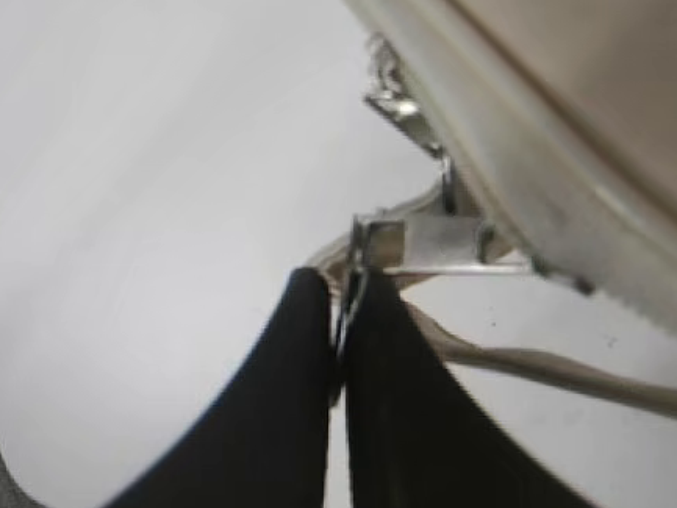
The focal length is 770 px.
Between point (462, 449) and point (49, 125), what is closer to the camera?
point (462, 449)

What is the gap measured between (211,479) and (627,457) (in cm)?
12.9

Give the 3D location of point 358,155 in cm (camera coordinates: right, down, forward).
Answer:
(0.6, -2.7, 21.2)

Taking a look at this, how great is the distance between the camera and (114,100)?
260mm

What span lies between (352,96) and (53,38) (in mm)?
129

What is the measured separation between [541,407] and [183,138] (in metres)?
0.135

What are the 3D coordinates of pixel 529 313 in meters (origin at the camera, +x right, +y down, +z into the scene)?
(0.046, 0.014, 0.188)

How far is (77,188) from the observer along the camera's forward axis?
0.262 metres

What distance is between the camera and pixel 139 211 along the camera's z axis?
0.814ft

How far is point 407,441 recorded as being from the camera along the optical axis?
7.7cm

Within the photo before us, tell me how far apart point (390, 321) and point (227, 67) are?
160mm

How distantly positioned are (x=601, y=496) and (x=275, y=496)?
0.128m

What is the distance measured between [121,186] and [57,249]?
3.2 cm

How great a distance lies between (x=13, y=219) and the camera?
0.274 metres

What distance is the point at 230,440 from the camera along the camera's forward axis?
3.08 inches

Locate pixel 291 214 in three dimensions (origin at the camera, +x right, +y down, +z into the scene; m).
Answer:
(-0.014, -0.011, 0.221)

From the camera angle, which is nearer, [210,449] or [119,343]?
[210,449]

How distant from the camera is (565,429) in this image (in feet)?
0.592

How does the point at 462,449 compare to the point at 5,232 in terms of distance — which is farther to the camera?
the point at 5,232

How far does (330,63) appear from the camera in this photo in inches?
8.70

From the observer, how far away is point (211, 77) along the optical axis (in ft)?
0.794
